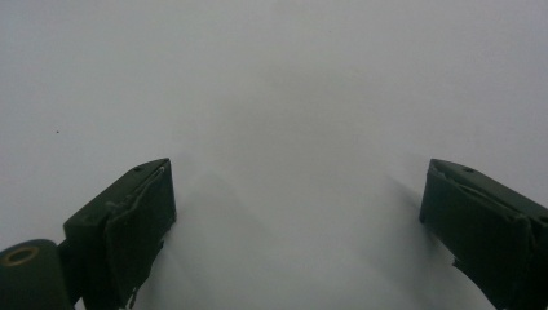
**Estimate the camera's range to the point at (515, 21). Roughly is fine. Write numbers in words.**
six inches

**The point at (393, 113) is how far from the camera? Roughly is fine. Write numbers in words.**
five inches

**Give me the range from the camera to the point at (339, 189). Roughly is fine. Write numbers in words.**
four inches

**How far from the camera would you say the point at (256, 164) is? Roughly is fine. Write numbers in words.**
four inches

